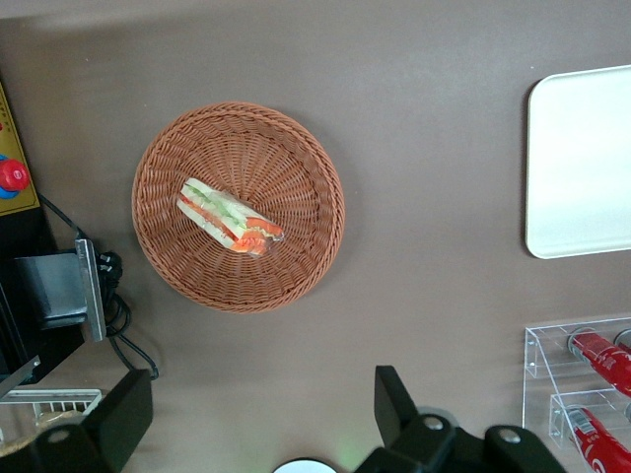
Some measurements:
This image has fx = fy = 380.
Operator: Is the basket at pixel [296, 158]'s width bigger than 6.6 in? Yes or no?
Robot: yes
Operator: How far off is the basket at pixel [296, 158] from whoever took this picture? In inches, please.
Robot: It's about 21.3 in away.
